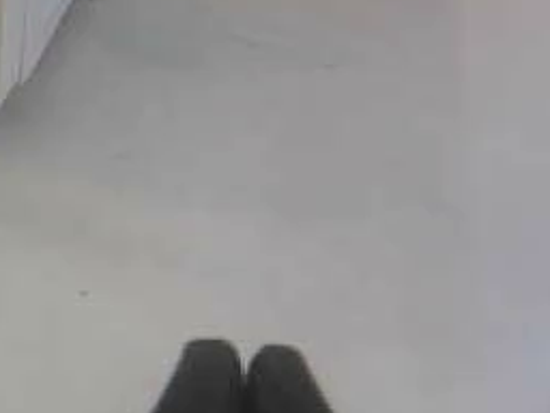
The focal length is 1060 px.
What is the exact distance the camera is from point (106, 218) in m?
0.40

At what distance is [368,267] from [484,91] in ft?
0.52

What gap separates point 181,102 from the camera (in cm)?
47.1

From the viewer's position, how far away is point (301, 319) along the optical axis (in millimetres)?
380

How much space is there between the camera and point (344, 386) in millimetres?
360

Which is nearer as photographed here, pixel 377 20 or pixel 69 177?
pixel 69 177

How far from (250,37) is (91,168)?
0.458 feet

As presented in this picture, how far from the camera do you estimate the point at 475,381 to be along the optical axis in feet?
1.23

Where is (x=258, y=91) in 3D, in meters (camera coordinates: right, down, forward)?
(-0.007, -0.054, 0.490)

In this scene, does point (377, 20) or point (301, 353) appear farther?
point (377, 20)

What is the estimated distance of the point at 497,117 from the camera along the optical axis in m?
0.51

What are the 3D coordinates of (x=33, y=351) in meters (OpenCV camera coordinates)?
(-0.078, 0.047, 0.343)

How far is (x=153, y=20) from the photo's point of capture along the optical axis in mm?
520

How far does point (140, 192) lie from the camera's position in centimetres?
41.5

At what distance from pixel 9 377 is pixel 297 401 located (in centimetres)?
24.8

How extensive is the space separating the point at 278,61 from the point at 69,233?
0.546ft

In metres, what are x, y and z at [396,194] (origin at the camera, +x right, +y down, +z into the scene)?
(0.051, -0.005, 0.449)

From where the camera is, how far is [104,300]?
0.37 m

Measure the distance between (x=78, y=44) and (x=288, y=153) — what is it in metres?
0.12

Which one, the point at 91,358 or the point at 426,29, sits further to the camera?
the point at 426,29

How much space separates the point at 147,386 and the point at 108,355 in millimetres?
17
